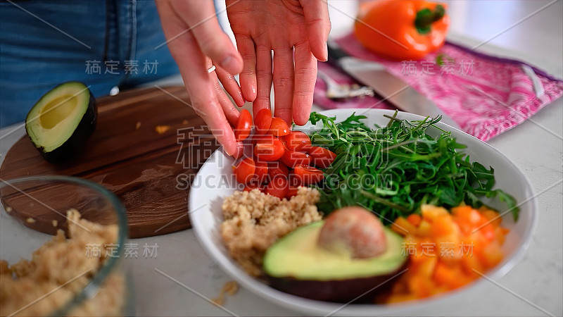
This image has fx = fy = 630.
- How far does the avocado half @ (328, 266) extend at its longest, in mm? Just the number.
= 83
- How long is the green leafy greens at its longest point, in mm? Just the number.
= 158
- Compare the depth of the avocado half @ (328, 266) and the green leafy greens; which is closer to the camera?
= avocado half
- Let me check the distance from the cooked quinoa @ (263, 222) to the pile of cherry tomatoes @ (278, 156). Report lengths in mm. Just the number.
= 77
- what depth is the pile of cherry tomatoes at
Report lengths in mm. Just the number.
= 502
